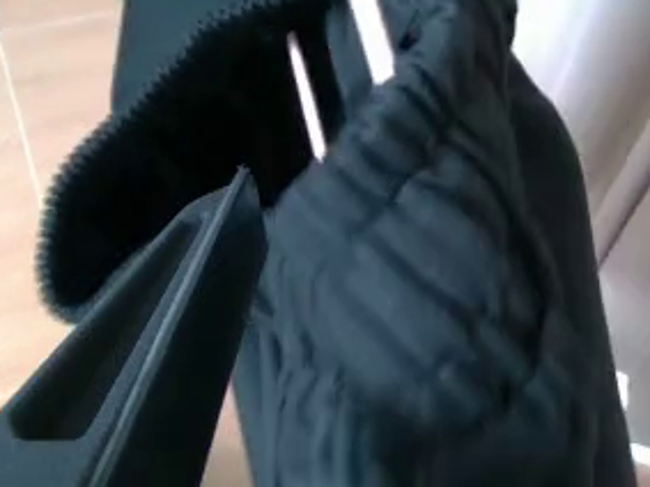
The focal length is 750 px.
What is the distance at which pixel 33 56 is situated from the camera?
1.652 metres

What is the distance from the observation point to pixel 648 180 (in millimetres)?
996

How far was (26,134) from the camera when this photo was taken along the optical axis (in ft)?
5.089

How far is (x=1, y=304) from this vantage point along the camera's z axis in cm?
137.0

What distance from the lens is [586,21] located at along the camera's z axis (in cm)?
103.4

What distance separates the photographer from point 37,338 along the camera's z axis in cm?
133.6

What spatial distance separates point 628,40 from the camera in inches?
39.45

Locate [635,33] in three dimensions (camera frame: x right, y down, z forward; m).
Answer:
(0.432, -0.296, 0.989)

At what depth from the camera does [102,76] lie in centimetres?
162.4

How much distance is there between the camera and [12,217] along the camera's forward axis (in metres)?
1.460
